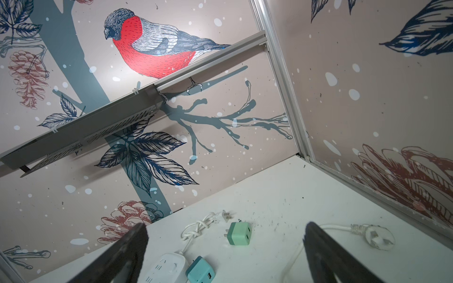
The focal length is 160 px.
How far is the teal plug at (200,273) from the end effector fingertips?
around 287 mm
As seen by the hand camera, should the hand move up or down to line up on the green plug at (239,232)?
down
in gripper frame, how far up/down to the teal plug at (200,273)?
down by 265 mm
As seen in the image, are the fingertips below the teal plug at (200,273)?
no
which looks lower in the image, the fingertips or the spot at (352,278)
the spot at (352,278)
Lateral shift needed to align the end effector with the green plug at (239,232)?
right by 34 mm
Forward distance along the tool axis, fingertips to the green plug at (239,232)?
around 165 mm
